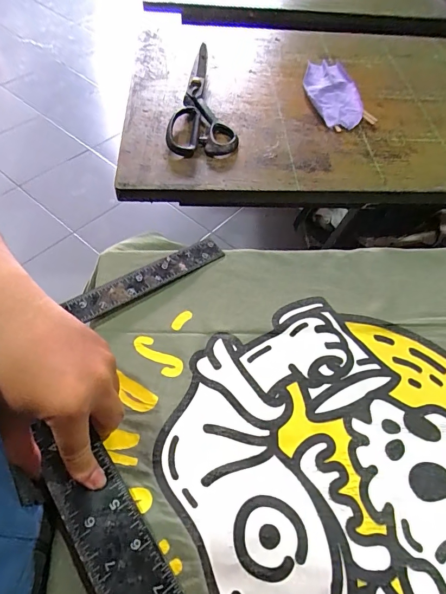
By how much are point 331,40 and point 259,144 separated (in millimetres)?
369

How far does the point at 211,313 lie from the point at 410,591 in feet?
0.720

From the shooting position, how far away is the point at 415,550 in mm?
231

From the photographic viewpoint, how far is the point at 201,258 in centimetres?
34.4

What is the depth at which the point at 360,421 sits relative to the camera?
27.3cm

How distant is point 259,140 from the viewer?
46.4 centimetres

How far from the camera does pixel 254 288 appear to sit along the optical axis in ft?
1.092

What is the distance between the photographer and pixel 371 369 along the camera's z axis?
0.296 m

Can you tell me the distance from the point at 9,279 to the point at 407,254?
1.124 feet

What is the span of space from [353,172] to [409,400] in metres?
0.276

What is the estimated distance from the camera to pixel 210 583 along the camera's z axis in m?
0.214

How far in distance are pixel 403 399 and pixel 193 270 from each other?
199 mm

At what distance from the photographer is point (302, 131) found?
0.478 meters

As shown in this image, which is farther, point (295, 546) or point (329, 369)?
point (329, 369)

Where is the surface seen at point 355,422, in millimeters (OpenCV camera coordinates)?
(96, 91, 273)

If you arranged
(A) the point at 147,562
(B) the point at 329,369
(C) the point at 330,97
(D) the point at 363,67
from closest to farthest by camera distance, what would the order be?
(A) the point at 147,562 < (B) the point at 329,369 < (C) the point at 330,97 < (D) the point at 363,67

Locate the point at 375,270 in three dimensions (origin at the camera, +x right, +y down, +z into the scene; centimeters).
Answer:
(14.3, -2.5, 35.4)

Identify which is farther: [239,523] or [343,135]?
[343,135]

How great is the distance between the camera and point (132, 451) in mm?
251

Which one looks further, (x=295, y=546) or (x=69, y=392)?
(x=295, y=546)

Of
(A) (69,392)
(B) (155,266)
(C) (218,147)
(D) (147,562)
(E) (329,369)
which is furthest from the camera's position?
(C) (218,147)

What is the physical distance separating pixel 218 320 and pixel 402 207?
0.303m

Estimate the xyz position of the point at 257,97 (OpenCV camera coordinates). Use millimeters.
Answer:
(48, -279, 526)
